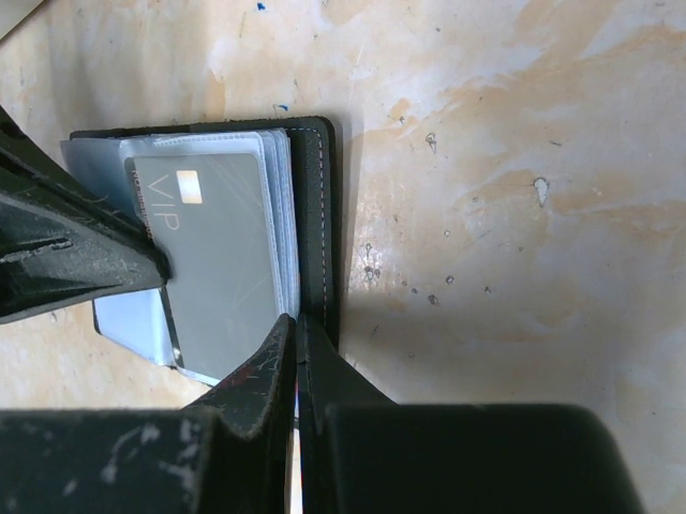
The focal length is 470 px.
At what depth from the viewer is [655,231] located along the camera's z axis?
99mm

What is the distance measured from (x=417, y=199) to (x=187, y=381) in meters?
0.138

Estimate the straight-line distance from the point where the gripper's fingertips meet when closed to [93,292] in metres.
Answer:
0.082

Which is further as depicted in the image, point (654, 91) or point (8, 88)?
point (8, 88)

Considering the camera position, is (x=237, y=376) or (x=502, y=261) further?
(x=502, y=261)

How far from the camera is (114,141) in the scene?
0.565ft

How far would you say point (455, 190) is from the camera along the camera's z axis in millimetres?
121

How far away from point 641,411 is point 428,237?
0.062 metres

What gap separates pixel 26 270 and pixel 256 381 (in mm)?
133

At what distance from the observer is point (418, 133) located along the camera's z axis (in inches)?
4.93

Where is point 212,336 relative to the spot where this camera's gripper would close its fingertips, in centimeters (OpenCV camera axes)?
(-3.4, 0.8, 1.9)

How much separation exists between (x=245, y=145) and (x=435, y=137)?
2.08 inches

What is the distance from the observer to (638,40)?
9.6 centimetres

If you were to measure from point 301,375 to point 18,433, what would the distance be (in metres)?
0.072

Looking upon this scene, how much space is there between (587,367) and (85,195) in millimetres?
167

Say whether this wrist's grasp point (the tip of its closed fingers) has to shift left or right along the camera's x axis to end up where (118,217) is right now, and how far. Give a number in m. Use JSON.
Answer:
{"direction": "left", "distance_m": 0.069}

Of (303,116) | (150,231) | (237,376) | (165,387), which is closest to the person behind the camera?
(237,376)

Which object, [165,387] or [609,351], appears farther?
[165,387]

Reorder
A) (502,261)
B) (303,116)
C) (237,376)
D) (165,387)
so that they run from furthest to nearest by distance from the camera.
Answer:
(165,387)
(303,116)
(502,261)
(237,376)

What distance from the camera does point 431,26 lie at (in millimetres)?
119

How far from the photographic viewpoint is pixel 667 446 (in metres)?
0.103

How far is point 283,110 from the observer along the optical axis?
150 mm

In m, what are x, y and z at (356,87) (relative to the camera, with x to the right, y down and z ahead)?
(0.004, -0.049, 0.134)

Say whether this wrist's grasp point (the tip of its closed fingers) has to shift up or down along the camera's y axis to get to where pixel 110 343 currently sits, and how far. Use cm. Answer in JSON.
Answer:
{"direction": "down", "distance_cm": 2.5}

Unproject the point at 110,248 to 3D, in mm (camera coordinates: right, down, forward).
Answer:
(-82, -3, 159)

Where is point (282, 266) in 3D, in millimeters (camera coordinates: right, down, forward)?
(-19, 3, 142)

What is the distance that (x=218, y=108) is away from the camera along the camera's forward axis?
0.168 meters
